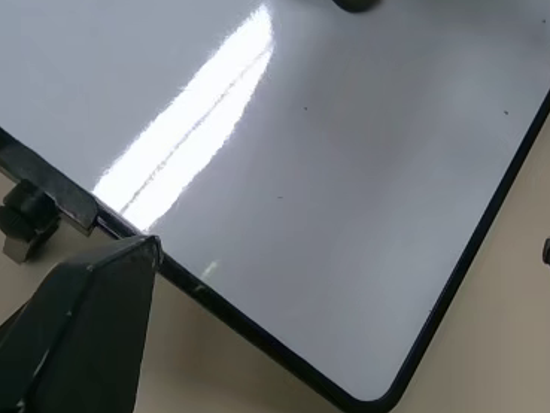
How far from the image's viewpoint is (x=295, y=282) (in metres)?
0.17

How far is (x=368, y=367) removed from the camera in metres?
0.16

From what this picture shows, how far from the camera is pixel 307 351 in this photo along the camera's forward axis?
16.1 cm

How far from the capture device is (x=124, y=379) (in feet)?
0.28

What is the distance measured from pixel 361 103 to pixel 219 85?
46mm

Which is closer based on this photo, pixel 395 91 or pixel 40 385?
pixel 40 385

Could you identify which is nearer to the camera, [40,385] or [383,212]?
[40,385]

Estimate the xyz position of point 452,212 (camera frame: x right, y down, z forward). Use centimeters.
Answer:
(5.8, 0.2, 18.8)

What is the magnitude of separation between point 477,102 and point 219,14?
9.4 centimetres

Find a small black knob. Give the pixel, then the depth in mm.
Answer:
(23, 218), 148 mm

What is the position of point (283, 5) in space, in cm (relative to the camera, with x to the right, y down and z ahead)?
(0.3, -6.5, 18.8)

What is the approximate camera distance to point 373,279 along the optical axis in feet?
0.57

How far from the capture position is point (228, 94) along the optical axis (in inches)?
6.83

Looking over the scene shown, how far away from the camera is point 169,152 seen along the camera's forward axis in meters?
0.16

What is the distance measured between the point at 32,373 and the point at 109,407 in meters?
0.02

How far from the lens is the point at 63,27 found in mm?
161

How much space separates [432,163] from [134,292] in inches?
4.95

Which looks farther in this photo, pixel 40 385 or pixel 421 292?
pixel 421 292
